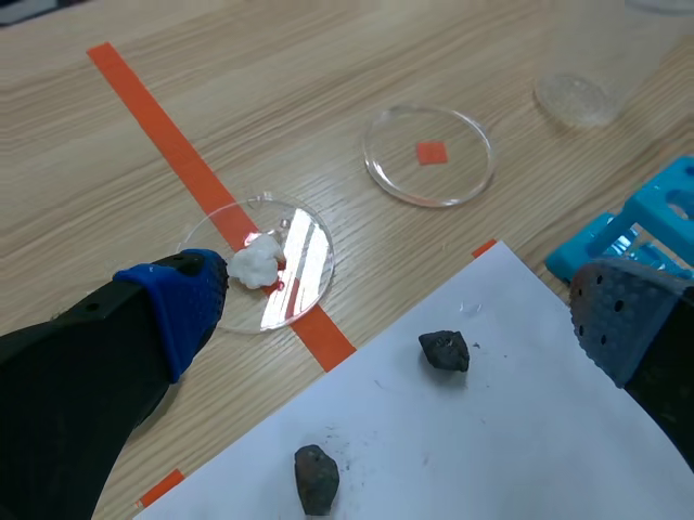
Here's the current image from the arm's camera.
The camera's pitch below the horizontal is 60 degrees.
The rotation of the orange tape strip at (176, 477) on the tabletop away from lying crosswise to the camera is 37 degrees.
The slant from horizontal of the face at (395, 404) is 1 degree.
